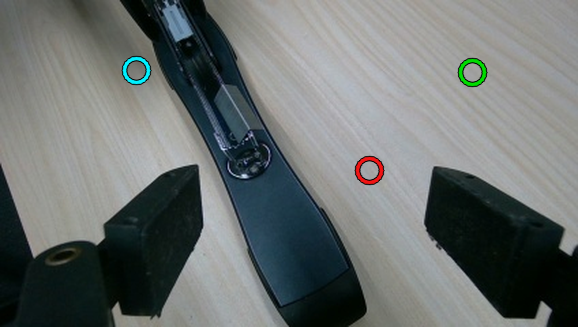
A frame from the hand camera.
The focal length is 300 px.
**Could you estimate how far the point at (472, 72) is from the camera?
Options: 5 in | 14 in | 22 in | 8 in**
8 in

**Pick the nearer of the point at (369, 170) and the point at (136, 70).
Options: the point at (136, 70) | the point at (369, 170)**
the point at (369, 170)

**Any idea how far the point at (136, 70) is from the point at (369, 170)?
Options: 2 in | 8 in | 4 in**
8 in

